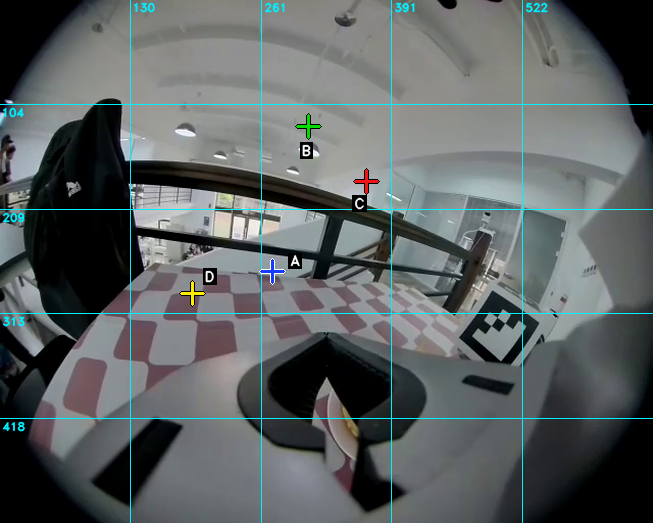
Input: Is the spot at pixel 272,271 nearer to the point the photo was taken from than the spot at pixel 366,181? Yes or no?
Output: yes
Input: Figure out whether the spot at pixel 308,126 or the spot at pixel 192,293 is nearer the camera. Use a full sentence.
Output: Measured from the camera, the closer of the spot at pixel 192,293 and the spot at pixel 308,126 is the spot at pixel 192,293.
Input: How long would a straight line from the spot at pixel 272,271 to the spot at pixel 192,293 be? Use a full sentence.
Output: The spot at pixel 272,271 and the spot at pixel 192,293 sit about 1.9 m from each other.
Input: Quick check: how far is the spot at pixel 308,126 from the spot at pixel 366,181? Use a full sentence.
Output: A string stretched from the spot at pixel 308,126 to the spot at pixel 366,181 would measure 2.6 m.
